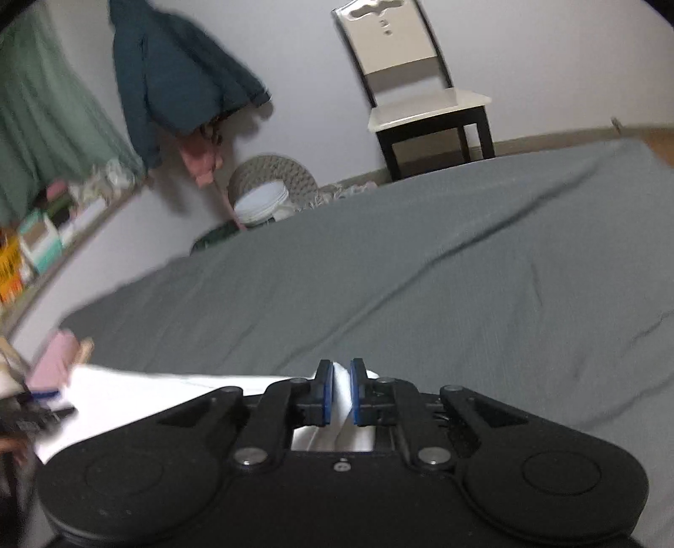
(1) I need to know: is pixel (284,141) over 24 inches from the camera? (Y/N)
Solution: Y
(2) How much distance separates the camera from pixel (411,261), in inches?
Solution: 10.2 inches
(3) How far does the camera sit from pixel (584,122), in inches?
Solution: 43.2 inches
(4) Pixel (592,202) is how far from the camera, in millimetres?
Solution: 219 millimetres
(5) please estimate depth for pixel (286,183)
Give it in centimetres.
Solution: 149.3 centimetres
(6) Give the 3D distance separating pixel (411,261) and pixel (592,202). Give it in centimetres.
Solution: 19.4 centimetres
